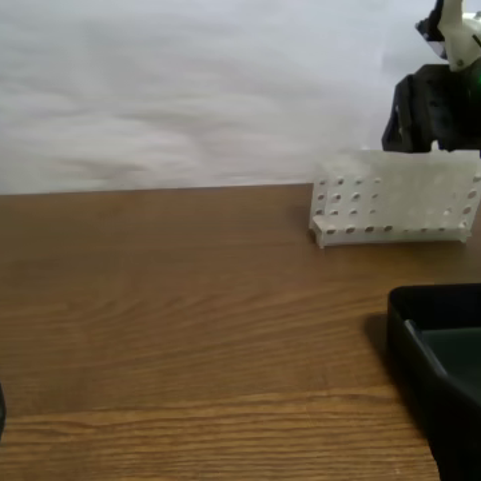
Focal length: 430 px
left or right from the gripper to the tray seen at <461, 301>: right
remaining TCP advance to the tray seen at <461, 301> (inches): 9.3
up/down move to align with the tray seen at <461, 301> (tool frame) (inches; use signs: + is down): 5.0
